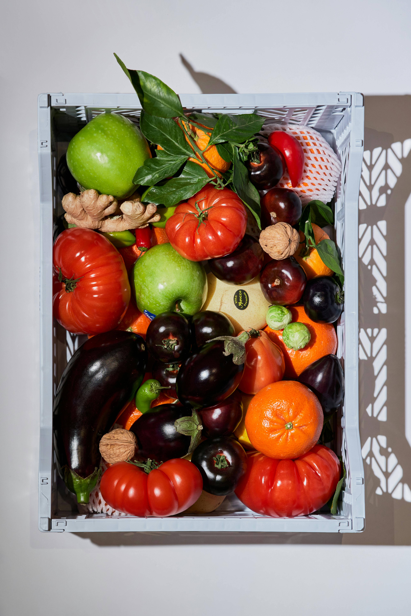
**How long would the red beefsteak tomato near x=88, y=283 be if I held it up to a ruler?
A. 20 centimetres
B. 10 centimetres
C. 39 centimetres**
B

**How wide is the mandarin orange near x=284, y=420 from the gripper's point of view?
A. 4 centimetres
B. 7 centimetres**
B

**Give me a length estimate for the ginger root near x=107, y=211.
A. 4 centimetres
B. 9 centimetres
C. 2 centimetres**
B

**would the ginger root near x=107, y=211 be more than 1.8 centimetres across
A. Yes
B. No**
A

